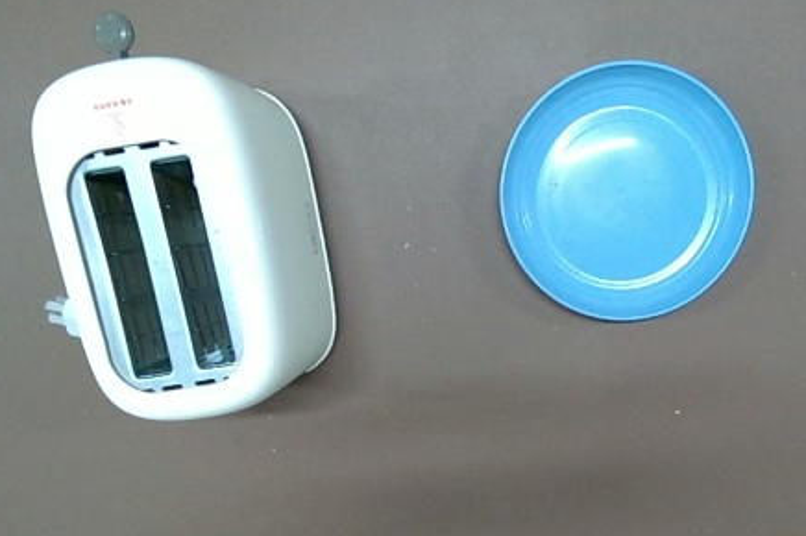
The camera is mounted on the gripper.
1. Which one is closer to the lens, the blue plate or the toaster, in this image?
toaster
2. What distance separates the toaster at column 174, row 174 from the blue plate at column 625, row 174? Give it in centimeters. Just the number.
33.0
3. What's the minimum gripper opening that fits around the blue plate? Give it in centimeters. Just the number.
19.6
